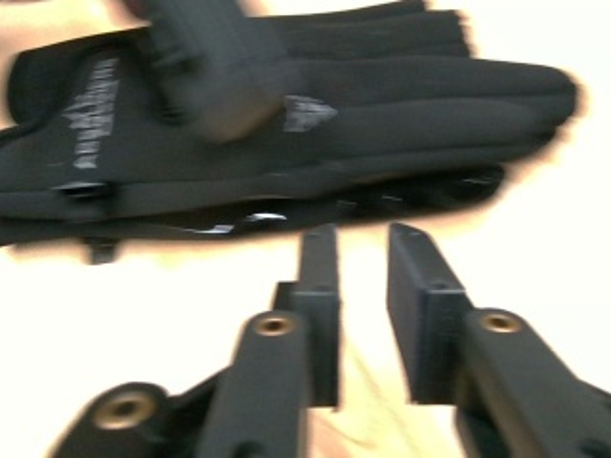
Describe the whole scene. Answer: Black fabric gloves with pale printed markings lie on a bright, light-coloured surface. A blurry dark object is in front of them near the top, and a black two-jawed gripper with brass-coloured fasteners reaches in from the bottom.
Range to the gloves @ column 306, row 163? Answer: 15.3 centimeters
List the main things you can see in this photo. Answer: Black gloves, a gripper, a blurry dark object, a pale surface
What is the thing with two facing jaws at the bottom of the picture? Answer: A black gripper
